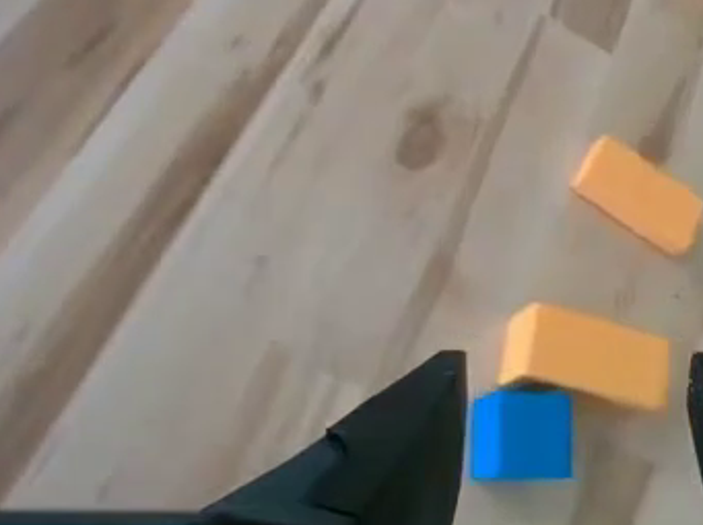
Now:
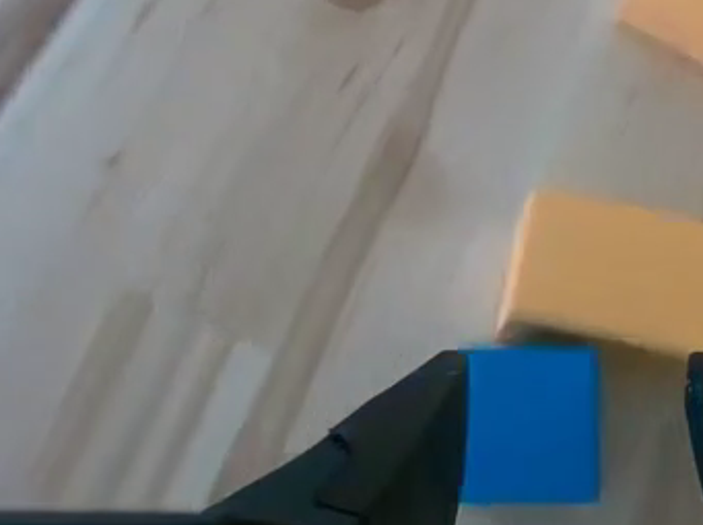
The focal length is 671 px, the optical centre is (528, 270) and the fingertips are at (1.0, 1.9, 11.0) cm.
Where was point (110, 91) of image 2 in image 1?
[257, 213]
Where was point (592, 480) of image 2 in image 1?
[569, 468]
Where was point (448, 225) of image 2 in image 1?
[469, 316]
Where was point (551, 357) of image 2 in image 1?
[538, 397]
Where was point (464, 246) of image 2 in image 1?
[480, 330]
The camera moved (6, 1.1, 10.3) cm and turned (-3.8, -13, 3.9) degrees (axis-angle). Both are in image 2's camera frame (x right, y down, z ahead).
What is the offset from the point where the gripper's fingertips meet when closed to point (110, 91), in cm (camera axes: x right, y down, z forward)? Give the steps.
In image 1: (257, 213)
Lens distortion: small
Without the rotation = (257, 213) rotated by (3.8, 13, -3.9) degrees = (416, 185)
Parallax in x = 416 - 110 = 306 px
Pixels from centre = 416 - 528 = -112 px
Depth = (focal length · move right - pixels from centre · move ahead) / parallax = (671 · 6 - (-112) · 10.3) / 306 = (4026 - (-1153.6)) / 306 = 5179.6 / 306 = 16.9 cm
Right of the camera ≈ -10.7 cm
Down from the camera ≈ -4.6 cm
Offset = (right, down, depth) - fingertips = (-10.7, -4.6, 16.9) - (1.0, 1.9, 11.0) = (-11.7, -6.5, 5.9) cm
Would the fingertips close on that exact spot? no
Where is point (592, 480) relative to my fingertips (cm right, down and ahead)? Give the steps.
In image 1: (569, 468)
Lens distortion: small
Without the rotation = (569, 468) rotated by (3.8, 13, -3.9) degrees = (737, 419)
Parallax in x = 737 - 592 = 145 px
Pixels from centre = 737 - 528 = 209 px
Depth = (focal length · move right - pixels from centre · move ahead) / parallax = (671 · 6 - 209 · 10.3) / 145 = (4026 - 2152.7) / 145 = 1873.3 / 145 = 12.9 cm
Right of the camera = (x - centre x) · depth / focal length = (592 - 528) · 12.9 / 671 = 1.2 cm
Down from the camera = (y - centre y) · depth / focal length = (480 - 270) · 12.9 / 671 = 4.0 cm
Offset = (right, down, depth) - fingertips = (1.2, 4.0, 12.9) - (1.0, 1.9, 11.0) = (0.2, 2.1, 1.9) cm
Would the fingertips close on that exact spot? no
